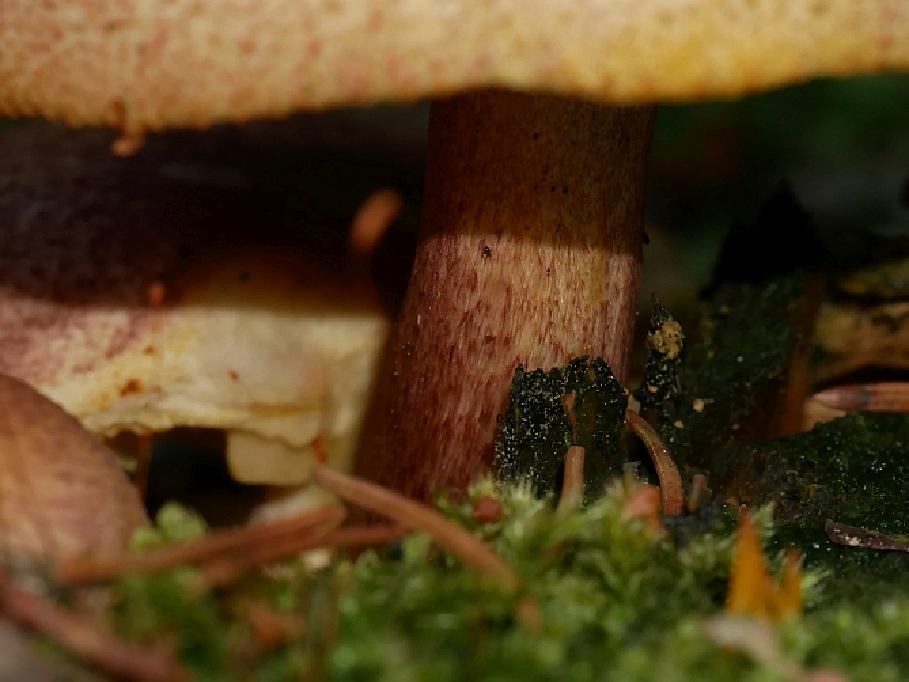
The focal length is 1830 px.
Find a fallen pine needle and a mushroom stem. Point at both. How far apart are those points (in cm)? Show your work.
Fallen pine needle: pixel (199, 548), depth ≈ 8.1 cm
Mushroom stem: pixel (506, 275), depth ≈ 10.9 cm
Offset in the image plane ≈ 1.9 cm
Depth offset = 10.9 − 8.1 = 2.8 cm
Straight-line distance = √(offset in the image plane² + depth offset²) = √(1.9² + 2.8²) = 3.4 cm
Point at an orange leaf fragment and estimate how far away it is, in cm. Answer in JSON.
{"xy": [760, 579], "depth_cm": 8.8}
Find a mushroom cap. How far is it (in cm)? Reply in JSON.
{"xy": [184, 283], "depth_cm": 12.1}
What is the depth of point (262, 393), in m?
0.119
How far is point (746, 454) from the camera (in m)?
0.109
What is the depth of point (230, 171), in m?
0.132
